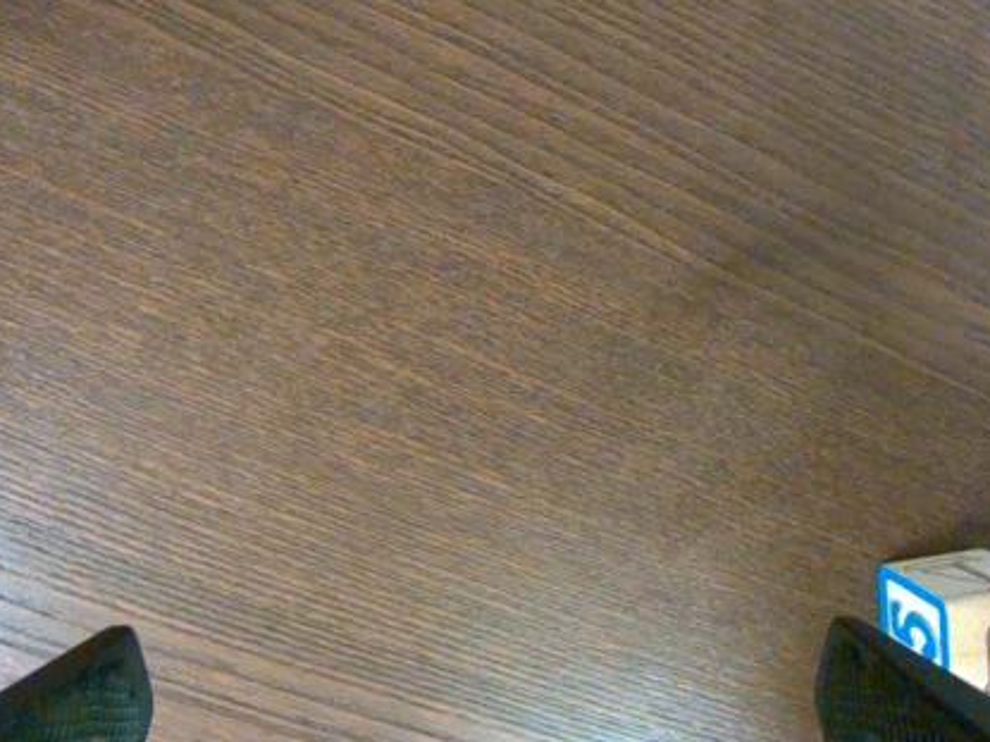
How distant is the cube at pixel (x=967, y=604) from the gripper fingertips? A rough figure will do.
16 cm

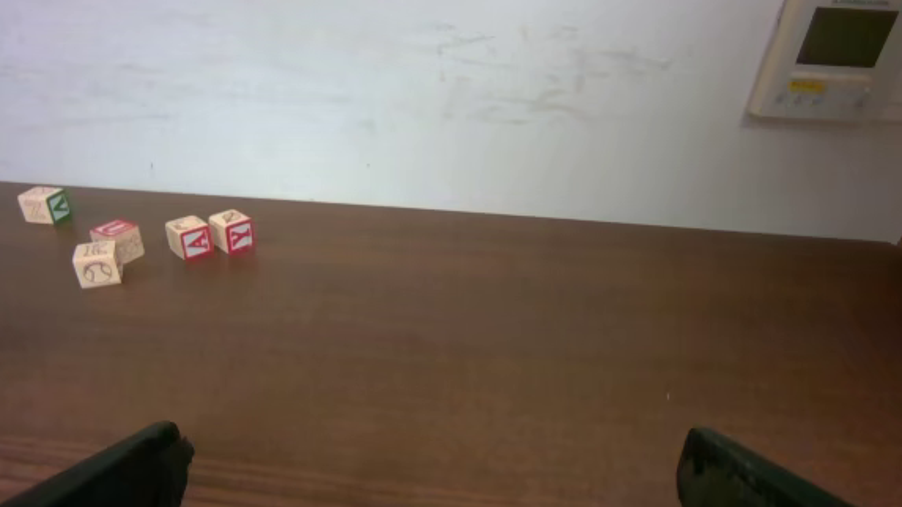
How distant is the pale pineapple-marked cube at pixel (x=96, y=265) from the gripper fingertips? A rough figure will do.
44 cm

